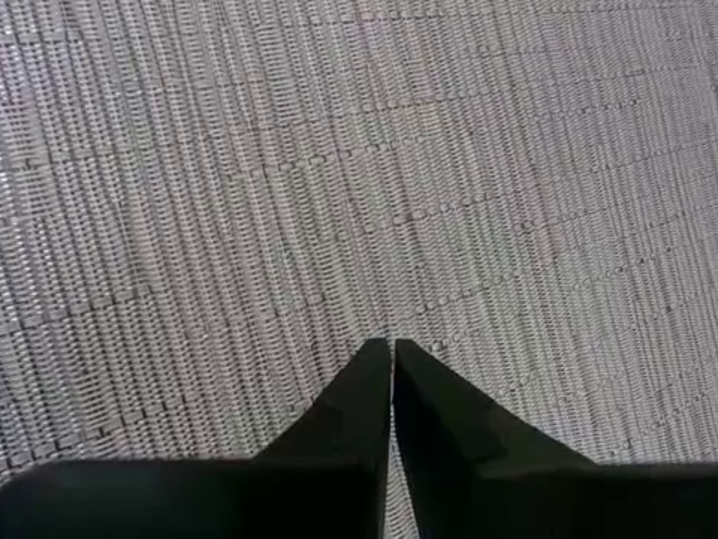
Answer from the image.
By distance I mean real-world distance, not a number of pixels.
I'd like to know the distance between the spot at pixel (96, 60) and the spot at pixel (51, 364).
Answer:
~6.4 cm
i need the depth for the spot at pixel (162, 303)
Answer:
~10.0 cm
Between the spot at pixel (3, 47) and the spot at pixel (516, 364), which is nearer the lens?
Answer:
the spot at pixel (3, 47)
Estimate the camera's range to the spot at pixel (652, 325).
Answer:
~17.2 cm
